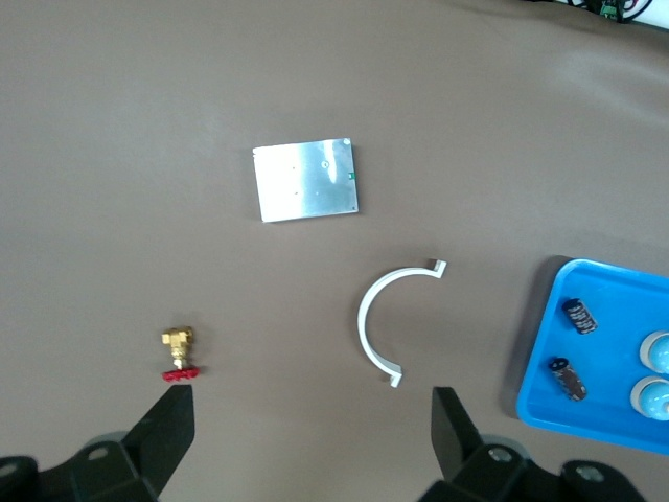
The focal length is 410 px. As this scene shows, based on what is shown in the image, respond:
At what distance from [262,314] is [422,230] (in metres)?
0.267

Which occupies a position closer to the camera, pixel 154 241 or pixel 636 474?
pixel 154 241

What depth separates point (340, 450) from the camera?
634mm

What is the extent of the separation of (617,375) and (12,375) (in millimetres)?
928

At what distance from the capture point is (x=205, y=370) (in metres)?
0.612

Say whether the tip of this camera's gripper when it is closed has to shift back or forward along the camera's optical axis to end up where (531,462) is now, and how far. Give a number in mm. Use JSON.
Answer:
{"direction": "back", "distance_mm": 58}

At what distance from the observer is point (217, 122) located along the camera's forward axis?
1.857ft

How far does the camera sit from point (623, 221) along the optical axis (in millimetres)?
600

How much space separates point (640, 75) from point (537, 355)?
1.396 ft

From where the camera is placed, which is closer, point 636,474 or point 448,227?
point 448,227

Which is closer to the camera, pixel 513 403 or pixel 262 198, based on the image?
pixel 262 198

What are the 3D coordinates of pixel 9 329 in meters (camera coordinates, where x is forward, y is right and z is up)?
(0.595, -0.486, -0.110)

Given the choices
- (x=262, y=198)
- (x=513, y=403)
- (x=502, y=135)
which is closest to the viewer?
(x=262, y=198)

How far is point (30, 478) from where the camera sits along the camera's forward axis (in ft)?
0.321

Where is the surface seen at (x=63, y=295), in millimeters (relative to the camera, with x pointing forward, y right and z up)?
(591, -404, -59)

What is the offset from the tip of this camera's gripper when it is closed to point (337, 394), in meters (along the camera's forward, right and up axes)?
(0.458, 0.009, -0.152)

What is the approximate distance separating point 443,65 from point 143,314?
56.3cm

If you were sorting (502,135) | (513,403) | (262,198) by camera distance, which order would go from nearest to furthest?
(262,198), (502,135), (513,403)

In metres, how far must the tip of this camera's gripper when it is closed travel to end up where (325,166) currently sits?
0.417

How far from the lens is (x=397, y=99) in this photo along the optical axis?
1.866 ft

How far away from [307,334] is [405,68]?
40.6 cm

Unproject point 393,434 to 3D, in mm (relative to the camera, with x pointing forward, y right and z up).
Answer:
(633, 87, -281)

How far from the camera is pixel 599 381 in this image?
2.065 feet

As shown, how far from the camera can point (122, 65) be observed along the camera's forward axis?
55.3cm

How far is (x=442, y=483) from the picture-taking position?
87mm

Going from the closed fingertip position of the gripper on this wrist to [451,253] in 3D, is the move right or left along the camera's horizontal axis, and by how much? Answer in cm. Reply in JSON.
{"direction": "right", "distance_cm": 17.8}

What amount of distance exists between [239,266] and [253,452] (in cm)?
29.5
